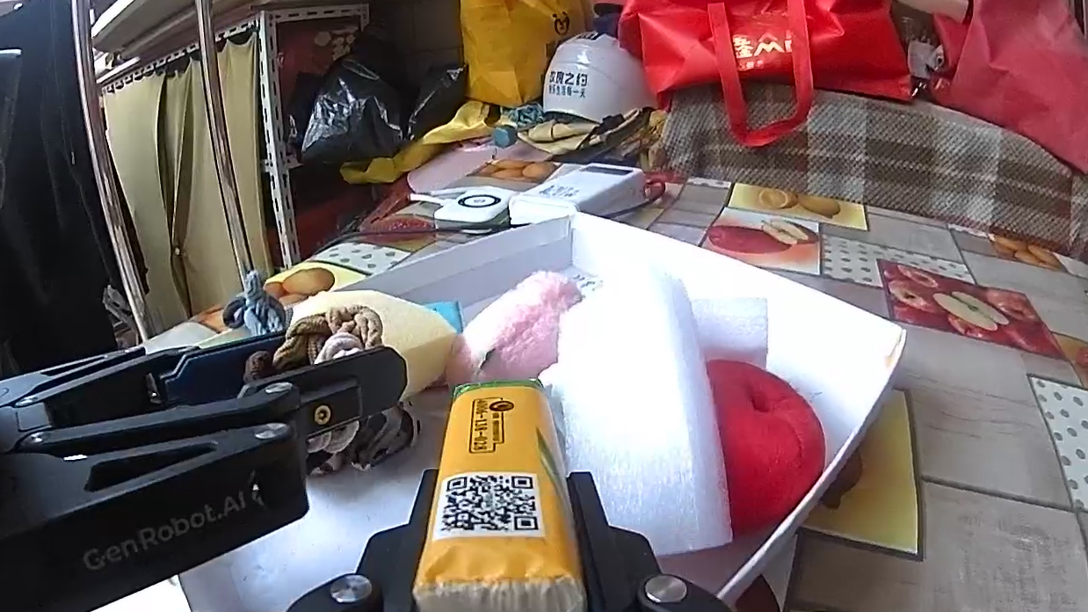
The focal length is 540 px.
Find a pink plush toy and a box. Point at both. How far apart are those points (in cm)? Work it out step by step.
Pink plush toy: pixel (511, 343), depth ~ 22.1 cm
Box: pixel (828, 347), depth ~ 24.8 cm
Difference in the image plane ~ 16.6 cm
Depth difference = 24.8 - 22.1 = 2.7 cm
Total distance = sqrt(difference in the image plane**2 + depth difference**2) = sqrt(16.6**2 + 2.7**2) = 16.8 cm
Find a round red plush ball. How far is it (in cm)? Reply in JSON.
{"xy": [769, 431], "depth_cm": 15.5}
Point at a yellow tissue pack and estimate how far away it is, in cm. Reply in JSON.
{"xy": [501, 597], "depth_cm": 7.5}
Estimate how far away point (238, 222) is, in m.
0.86
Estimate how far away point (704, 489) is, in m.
0.14
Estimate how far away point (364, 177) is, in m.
1.11
